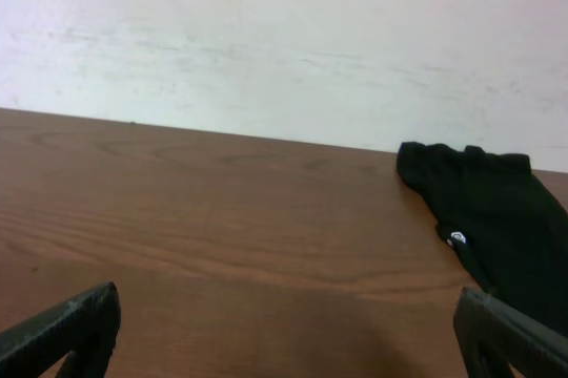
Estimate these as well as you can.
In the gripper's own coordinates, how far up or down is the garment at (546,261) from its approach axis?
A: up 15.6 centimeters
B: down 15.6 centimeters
B: down 15.6 centimeters
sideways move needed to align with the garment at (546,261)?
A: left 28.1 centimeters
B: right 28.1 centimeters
B: right 28.1 centimeters
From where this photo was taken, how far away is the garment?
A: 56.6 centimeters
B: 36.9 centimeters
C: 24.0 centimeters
B: 36.9 centimeters
